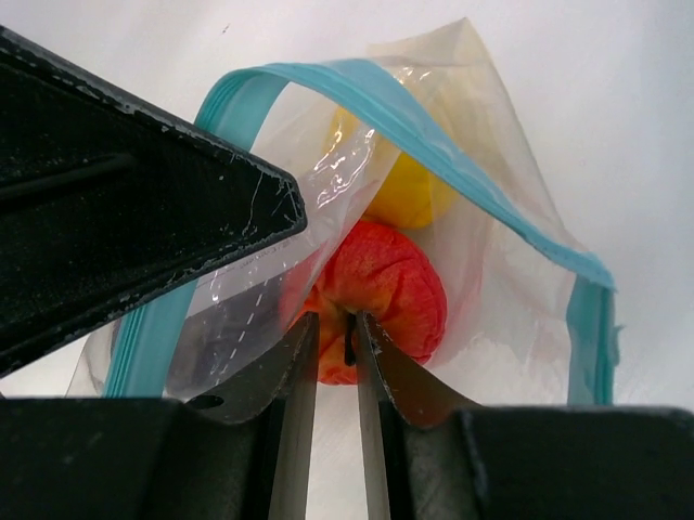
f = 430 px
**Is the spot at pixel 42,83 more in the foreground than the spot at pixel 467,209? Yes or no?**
yes

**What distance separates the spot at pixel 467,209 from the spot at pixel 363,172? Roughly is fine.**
64 millimetres

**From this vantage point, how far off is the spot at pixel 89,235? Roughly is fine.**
70 millimetres

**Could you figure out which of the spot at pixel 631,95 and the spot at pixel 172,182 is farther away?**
the spot at pixel 631,95

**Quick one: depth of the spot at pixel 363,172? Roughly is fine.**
156 millimetres

